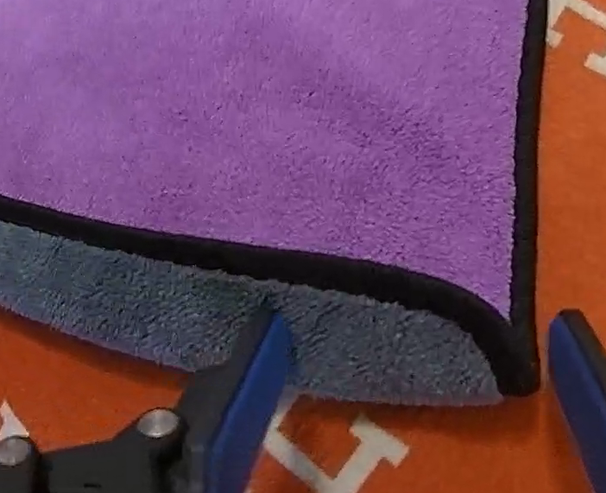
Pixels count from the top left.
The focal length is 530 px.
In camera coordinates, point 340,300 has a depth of 5 in.
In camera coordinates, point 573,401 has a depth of 4 in.
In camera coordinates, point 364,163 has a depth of 6 in.
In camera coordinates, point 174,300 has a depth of 5 in.
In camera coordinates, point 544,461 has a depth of 5 in.
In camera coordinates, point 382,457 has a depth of 5 in.
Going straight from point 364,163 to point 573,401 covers 4 in.
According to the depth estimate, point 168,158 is 7 in from the camera.
